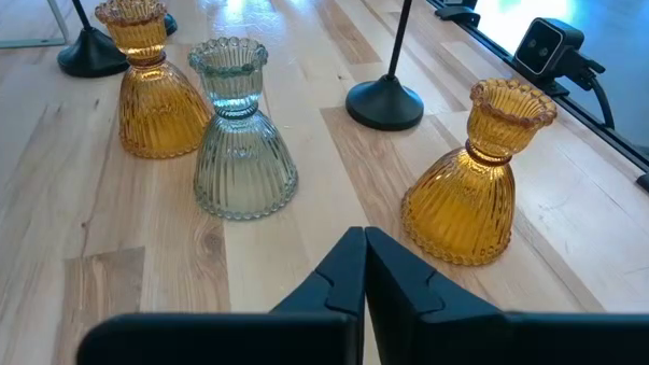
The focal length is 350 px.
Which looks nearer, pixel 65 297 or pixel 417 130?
pixel 65 297

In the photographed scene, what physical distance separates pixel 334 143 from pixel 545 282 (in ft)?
0.581

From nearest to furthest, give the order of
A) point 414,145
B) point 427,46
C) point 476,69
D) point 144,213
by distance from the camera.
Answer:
point 144,213 → point 414,145 → point 476,69 → point 427,46

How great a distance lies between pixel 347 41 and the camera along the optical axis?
16.63 inches

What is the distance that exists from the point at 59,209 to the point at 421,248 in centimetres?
23.4

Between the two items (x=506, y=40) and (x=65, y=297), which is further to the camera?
(x=506, y=40)

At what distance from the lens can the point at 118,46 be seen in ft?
0.742

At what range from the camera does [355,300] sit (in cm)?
6.2

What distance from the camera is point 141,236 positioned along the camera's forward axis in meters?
0.217

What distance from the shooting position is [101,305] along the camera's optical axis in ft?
0.611

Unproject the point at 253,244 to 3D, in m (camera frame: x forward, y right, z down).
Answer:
(0.217, -0.044, 0.039)

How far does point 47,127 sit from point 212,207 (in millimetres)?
169

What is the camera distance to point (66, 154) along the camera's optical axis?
0.263 metres

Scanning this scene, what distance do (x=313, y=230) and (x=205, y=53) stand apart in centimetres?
12.3

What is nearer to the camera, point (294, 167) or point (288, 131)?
point (294, 167)

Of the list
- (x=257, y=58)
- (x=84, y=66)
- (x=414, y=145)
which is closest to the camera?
(x=257, y=58)

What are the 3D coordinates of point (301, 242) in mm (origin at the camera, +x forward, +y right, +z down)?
(220, -14, 38)

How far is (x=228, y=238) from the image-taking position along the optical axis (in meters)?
0.219

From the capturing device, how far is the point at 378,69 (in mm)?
380

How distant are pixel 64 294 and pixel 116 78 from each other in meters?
0.227

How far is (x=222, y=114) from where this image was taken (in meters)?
0.206

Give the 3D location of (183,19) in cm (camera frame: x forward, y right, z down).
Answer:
(43.9, -17.6, -20.3)

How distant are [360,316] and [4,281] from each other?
225mm
